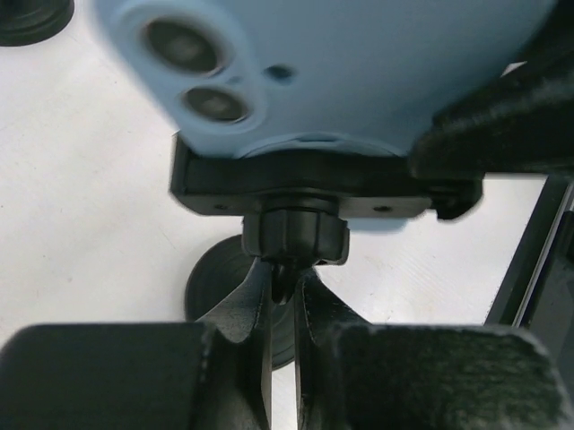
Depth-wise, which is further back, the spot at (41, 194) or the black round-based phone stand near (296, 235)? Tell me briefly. Farther: the spot at (41, 194)
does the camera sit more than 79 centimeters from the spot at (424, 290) no
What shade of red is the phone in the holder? It's not red; it's pale blue.
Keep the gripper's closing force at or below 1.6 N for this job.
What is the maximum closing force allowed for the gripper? 1.6 N
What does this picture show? A close-up wrist-camera view of a pale-blue phone held in a black holder above a white surface, with dark gripper jaws in the foreground.
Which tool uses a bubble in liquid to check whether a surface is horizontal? A spirit level
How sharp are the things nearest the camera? The nearest parts look soft and blurry.
